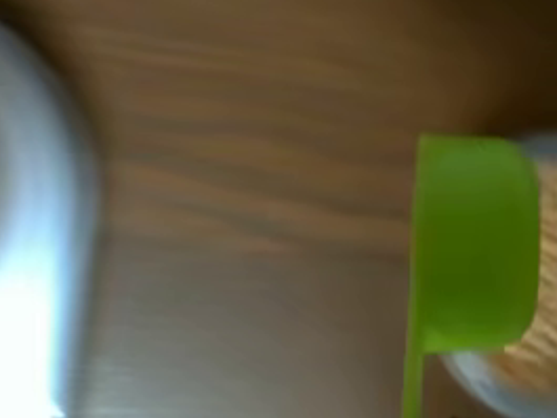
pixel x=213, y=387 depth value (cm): 33
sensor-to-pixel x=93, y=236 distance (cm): 32
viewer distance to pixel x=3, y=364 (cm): 30
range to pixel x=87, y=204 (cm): 32
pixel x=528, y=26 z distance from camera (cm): 33
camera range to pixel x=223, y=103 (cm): 32
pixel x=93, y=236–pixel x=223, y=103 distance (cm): 8
